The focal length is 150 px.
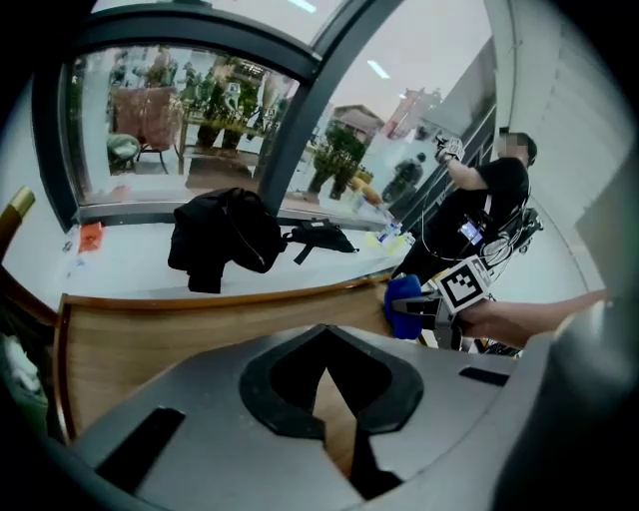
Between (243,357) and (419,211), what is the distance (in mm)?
1976

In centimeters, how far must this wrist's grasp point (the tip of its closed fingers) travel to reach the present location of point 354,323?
18.1

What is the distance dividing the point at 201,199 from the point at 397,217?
1.837 meters

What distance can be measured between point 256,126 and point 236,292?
628 mm

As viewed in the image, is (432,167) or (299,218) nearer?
(299,218)

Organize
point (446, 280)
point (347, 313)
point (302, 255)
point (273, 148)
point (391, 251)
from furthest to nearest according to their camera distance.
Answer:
point (391, 251) > point (302, 255) > point (273, 148) > point (347, 313) > point (446, 280)

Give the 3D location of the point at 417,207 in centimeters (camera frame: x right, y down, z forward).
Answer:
(111.2, -53.6, 154.2)

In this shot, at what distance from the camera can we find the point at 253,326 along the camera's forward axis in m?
0.179

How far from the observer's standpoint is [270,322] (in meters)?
0.194

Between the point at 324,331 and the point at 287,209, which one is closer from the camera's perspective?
the point at 324,331

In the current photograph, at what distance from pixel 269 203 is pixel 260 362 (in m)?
0.621

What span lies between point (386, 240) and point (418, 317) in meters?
1.052

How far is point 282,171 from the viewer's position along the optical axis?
1.658 ft

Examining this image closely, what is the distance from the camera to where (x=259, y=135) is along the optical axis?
488 mm

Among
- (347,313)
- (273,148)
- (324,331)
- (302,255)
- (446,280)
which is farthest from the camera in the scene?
(302,255)

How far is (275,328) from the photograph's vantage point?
192mm

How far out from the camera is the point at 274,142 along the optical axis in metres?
0.476

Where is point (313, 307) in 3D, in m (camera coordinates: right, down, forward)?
(-0.015, 0.092, 0.243)

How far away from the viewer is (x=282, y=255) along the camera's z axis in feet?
2.130

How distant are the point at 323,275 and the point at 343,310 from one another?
430 millimetres

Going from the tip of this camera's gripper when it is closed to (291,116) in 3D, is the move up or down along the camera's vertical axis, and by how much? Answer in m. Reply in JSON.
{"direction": "up", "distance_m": 0.508}

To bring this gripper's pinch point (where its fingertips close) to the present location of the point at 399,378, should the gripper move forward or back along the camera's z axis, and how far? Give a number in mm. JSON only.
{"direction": "back", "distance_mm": 65}

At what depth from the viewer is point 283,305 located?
219 millimetres

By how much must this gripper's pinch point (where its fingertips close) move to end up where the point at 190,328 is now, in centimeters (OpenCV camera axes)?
(-16.5, 3.7, 2.5)

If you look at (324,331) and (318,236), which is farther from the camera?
(318,236)

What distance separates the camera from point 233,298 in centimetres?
17.7

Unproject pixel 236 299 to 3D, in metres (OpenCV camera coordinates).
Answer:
(-0.113, 0.062, 0.178)
